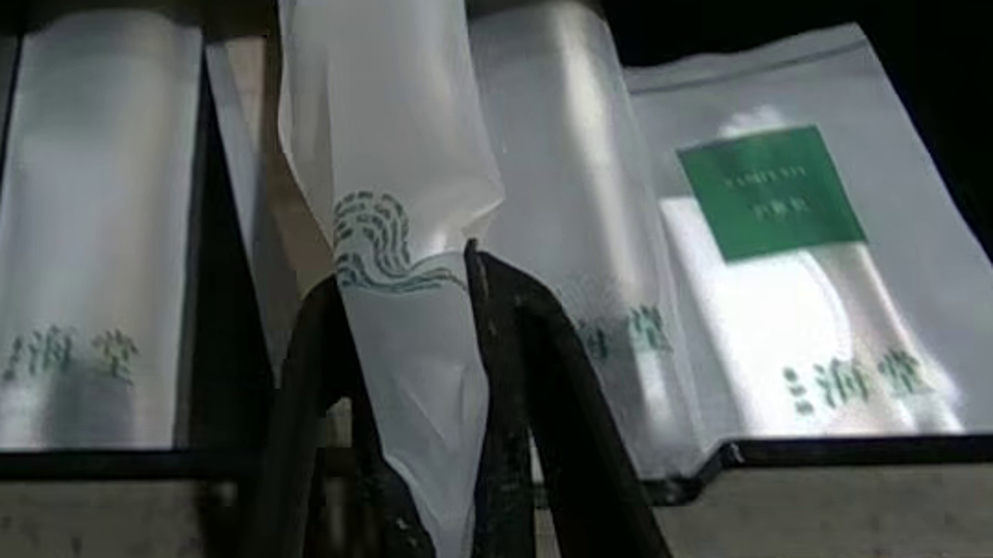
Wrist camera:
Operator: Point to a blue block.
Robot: Blue block not found.
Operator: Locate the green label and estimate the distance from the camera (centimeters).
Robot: (806, 236), 22 centimeters
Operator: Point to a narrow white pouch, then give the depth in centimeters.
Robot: (387, 140), 15 centimeters
